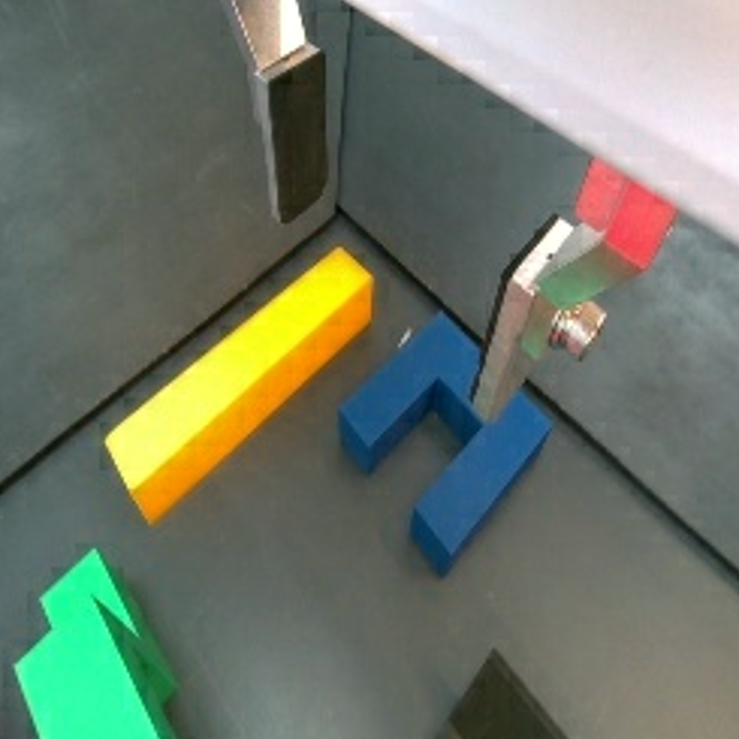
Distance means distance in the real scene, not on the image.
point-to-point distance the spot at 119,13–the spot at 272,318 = 8 in
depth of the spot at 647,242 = 3 in
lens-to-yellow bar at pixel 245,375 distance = 12 in
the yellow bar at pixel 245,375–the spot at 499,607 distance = 8 in
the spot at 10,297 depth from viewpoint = 12 in
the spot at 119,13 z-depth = 13 in
